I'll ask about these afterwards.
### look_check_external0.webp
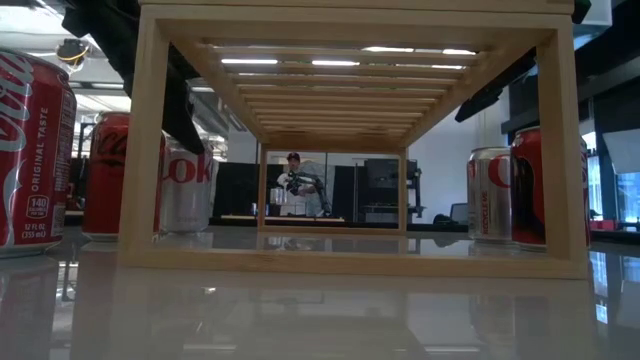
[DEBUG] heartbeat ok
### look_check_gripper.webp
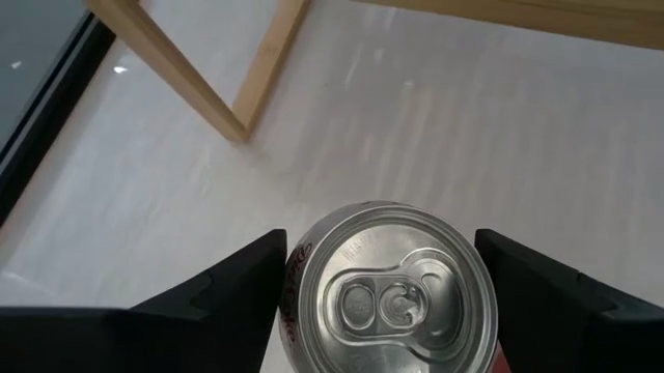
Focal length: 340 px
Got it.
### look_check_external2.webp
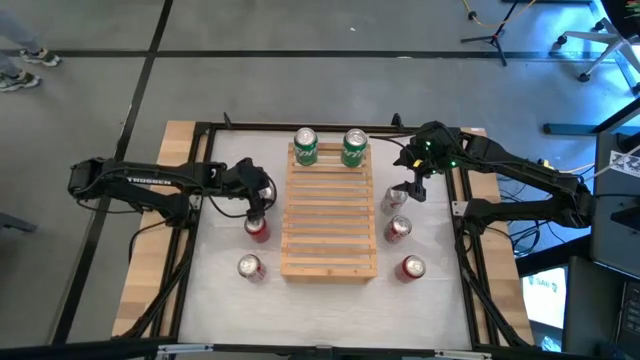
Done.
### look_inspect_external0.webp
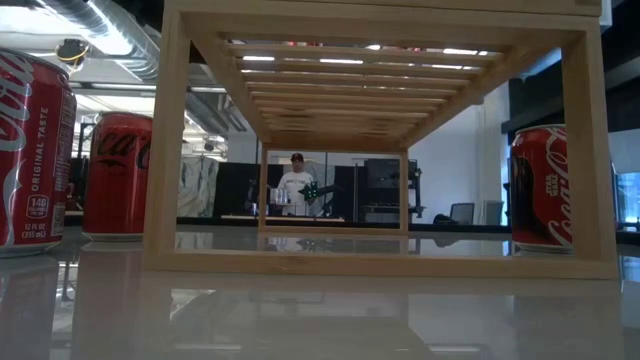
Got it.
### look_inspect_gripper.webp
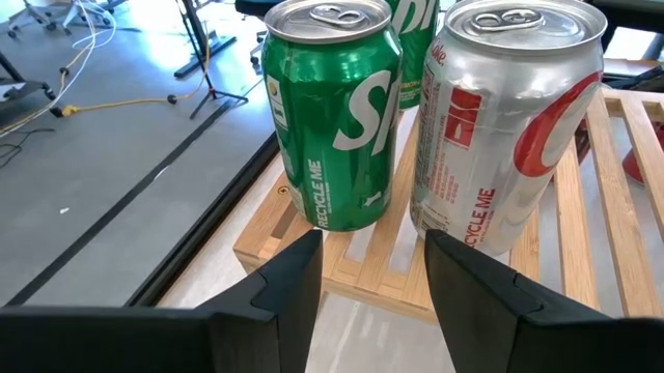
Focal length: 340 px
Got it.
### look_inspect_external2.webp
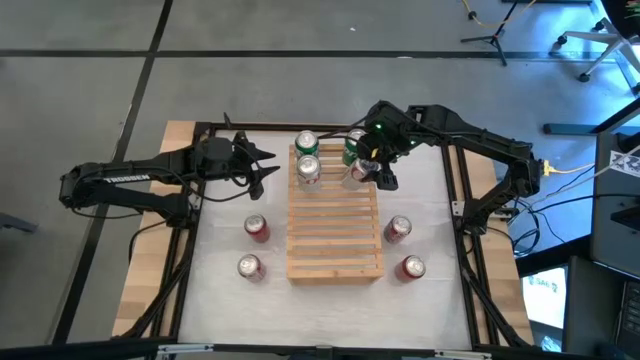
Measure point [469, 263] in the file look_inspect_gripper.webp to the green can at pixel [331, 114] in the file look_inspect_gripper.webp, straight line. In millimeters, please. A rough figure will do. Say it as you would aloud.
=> eighty-eight millimetres
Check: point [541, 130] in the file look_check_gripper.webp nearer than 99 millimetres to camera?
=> no
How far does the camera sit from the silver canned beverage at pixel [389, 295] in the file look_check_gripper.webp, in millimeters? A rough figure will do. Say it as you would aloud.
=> ninety millimetres
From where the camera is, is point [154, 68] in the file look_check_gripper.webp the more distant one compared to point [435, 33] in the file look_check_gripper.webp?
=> no
